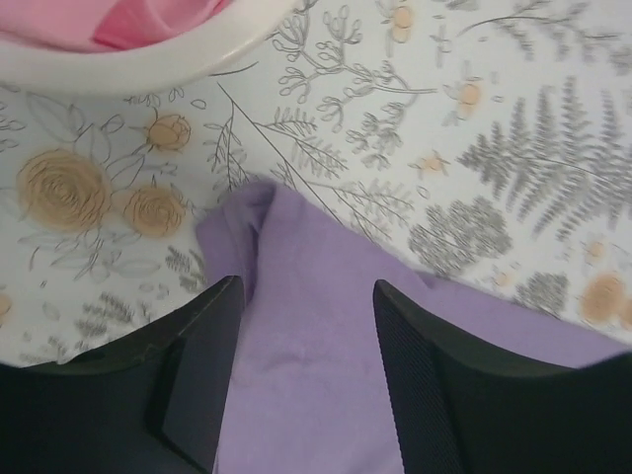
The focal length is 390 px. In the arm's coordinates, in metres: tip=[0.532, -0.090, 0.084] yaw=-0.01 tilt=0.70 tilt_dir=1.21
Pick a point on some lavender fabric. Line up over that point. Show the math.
Lavender fabric: pixel (308, 407)
Spot straight below the gripper: (272, 248)
Error right in the picture ≈ 0.022 m
Error up in the picture ≈ -0.107 m
Picture right, in the arm's axes = (cos(yaw), sin(yaw)) = (cos(-0.01), sin(-0.01)) = (1.000, -0.010)
Picture up, in the arm's axes = (-sin(yaw), cos(yaw)) = (0.010, 1.000)
Move = error right × picture right + error up × picture up = 0.022 × (1.000, -0.010) + (-0.107) × (0.010, 1.000) = (0.021, -0.107) m
Goal = tip + move = (0.532, -0.090) + (0.021, -0.107) = (0.553, -0.197) m
Distance to move = √(0.021² + (-0.107)²) = 0.109 m
Lined up before moving (within 0.02 m)? 0.109 ≥ 0.02, so no
